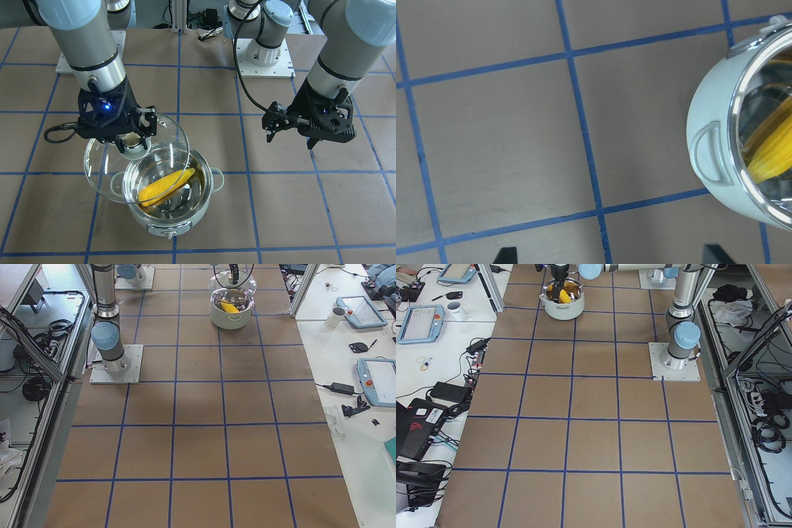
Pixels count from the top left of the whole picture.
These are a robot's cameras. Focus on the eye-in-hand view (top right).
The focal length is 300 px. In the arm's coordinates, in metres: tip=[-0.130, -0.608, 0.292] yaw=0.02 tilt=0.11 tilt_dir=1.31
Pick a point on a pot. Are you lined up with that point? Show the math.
Pot: pixel (713, 150)
Spot straight below the gripper: (586, 182)
Offset right in the image ≈ 0.140 m
Offset up in the image ≈ 0.049 m
Image right, in the arm's axes = (cos(yaw), sin(yaw)) = (cos(0.02), sin(0.02)) = (1.000, 0.020)
Image up, in the arm's axes = (-sin(yaw), cos(yaw)) = (-0.020, 1.000)
Move = offset right × image right + offset up × image up = 0.140 × (1.000, 0.020) + 0.049 × (-0.020, 1.000) = (0.139, 0.052) m
New position = tip + move = (-0.130, -0.608) + (0.139, 0.052) = (0.009, -0.556) m
Length of the move = √(0.139² + 0.052²) = 0.148 m
Lined up (within 0.02 m)? 0.148 ≥ 0.02, so no
